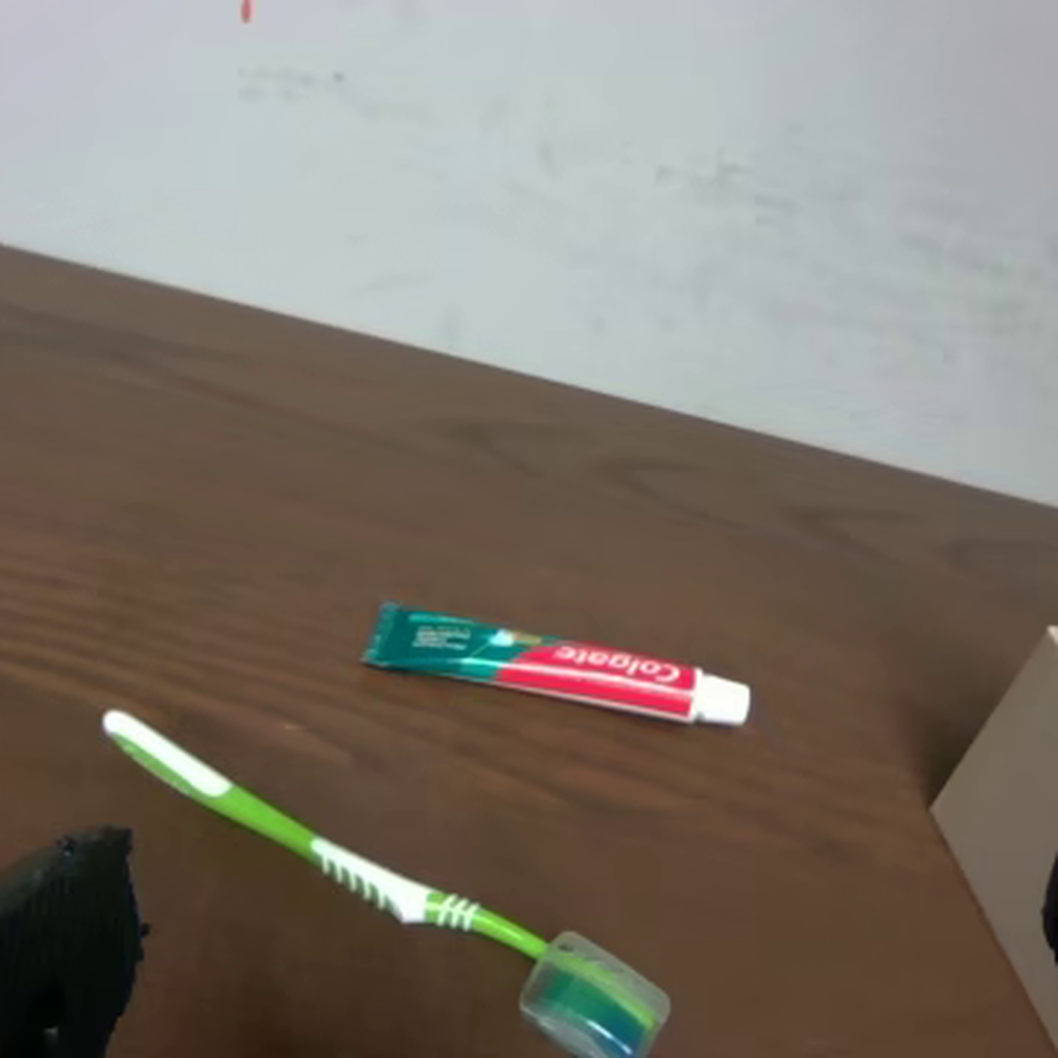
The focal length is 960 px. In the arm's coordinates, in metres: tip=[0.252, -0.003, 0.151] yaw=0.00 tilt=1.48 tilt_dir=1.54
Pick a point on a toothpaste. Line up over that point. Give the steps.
Toothpaste: pixel (556, 662)
Spot straight below the gripper: below the image
Offset right in the image ≈ 0.036 m
Offset up in the image ≈ 0.221 m
Image right, in the arm's axes = (cos(yaw), sin(yaw)) = (cos(0.00), sin(0.00)) = (1.000, 0.000)
Image up, in the arm's axes = (-sin(yaw), cos(yaw)) = (0.000, 1.000)
Move = offset right × image right + offset up × image up = 0.036 × (1.000, 0.000) + 0.221 × (0.000, 1.000) = (0.036, 0.221) m
Target = tip + move = (0.252, -0.003) + (0.036, 0.221) = (0.288, 0.218) m
Length of the move = √(0.036² + 0.221²) = 0.224 m
Lined up before the move (within 0.02 m)? 0.224 ≥ 0.02, so no
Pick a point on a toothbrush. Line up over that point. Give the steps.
Toothbrush: pixel (362, 865)
Spot straight below the gripper: below the image
Offset right in the image ≈ -0.018 m
Offset up in the image ≈ 0.122 m
Image right, in the arm's axes = (cos(yaw), sin(yaw)) = (cos(0.00), sin(0.00)) = (1.000, 0.000)
Image up, in the arm's axes = (-sin(yaw), cos(yaw)) = (0.000, 1.000)
Move = offset right × image right + offset up × image up = -0.018 × (1.000, 0.000) + 0.122 × (0.000, 1.000) = (-0.018, 0.122) m
Target = tip + move = (0.252, -0.003) + (-0.018, 0.122) = (0.234, 0.119) m
Length of the move = √((-0.018)² + 0.122²) = 0.123 m
Lined up before the move (within 0.02 m)? 0.123 ≥ 0.02, so no
